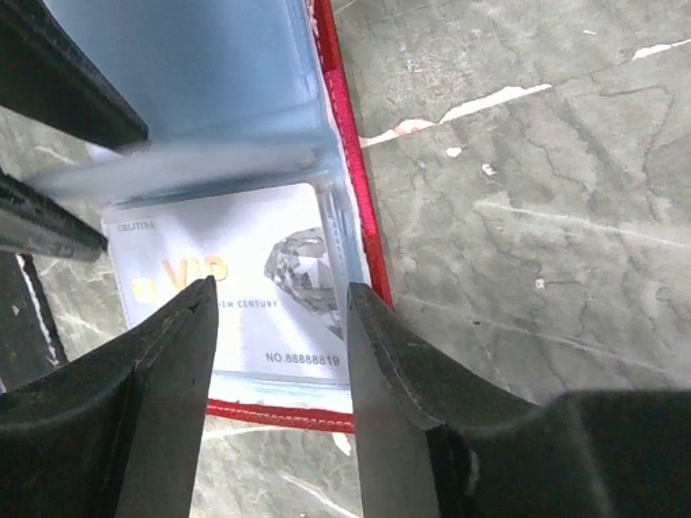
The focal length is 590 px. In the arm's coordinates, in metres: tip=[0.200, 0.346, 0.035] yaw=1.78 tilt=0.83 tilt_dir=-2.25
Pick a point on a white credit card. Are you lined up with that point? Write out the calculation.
White credit card: at (259, 276)
Spot straight below the gripper: (304, 279)
Error right in the picture ≈ -0.016 m
Error up in the picture ≈ -0.002 m
Picture right, in the arm's axes = (cos(yaw), sin(yaw)) = (cos(1.78), sin(1.78)) = (-0.208, 0.978)
Picture up, in the arm's axes = (-sin(yaw), cos(yaw)) = (-0.978, -0.208)
Move = error right × picture right + error up × picture up = -0.016 × (-0.208, 0.978) + (-0.002) × (-0.978, -0.208) = (0.005, -0.015) m
Goal = tip + move = (0.200, 0.346) + (0.005, -0.015) = (0.205, 0.331) m
Length of the move = √(0.005² + (-0.015)²) = 0.016 m
Lined up (within 0.02 m)? 0.016 < 0.02, so yes
